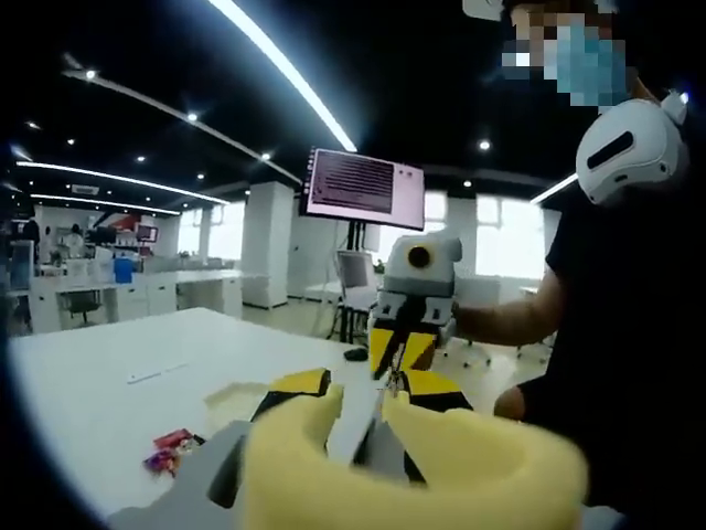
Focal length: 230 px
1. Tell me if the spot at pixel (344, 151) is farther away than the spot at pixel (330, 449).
Yes
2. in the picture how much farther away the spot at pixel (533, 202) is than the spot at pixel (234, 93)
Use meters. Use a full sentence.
The extra depth of the spot at pixel (533, 202) over the spot at pixel (234, 93) is 2.02 m.
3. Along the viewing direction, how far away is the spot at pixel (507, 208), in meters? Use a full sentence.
Measured from the camera, the spot at pixel (507, 208) is 4.06 m away.
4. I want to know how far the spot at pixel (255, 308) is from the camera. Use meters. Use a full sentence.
Looking through the camera, the spot at pixel (255, 308) is about 3.98 m away.
